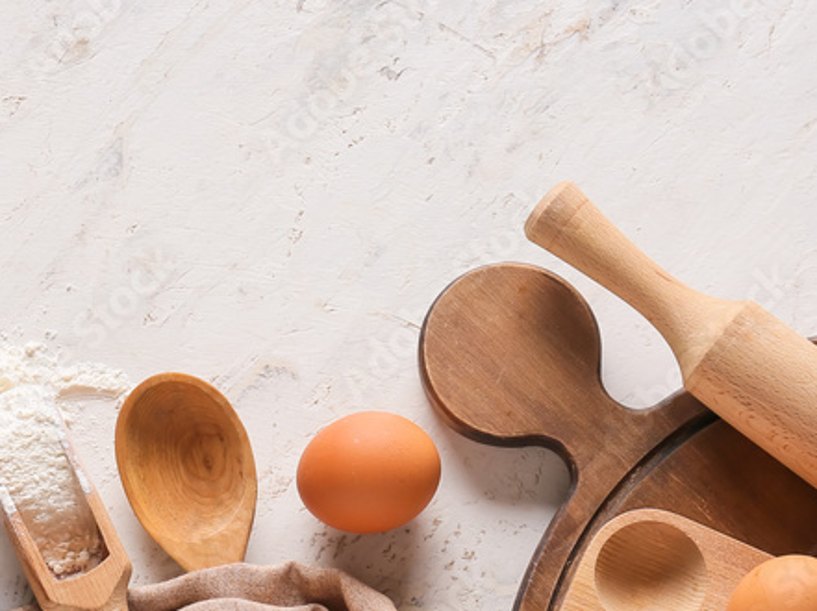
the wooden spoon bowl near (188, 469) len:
8.1 centimeters.
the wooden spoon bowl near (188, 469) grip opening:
5.4 centimeters.
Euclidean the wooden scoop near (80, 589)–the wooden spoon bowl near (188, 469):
7.2 centimeters.
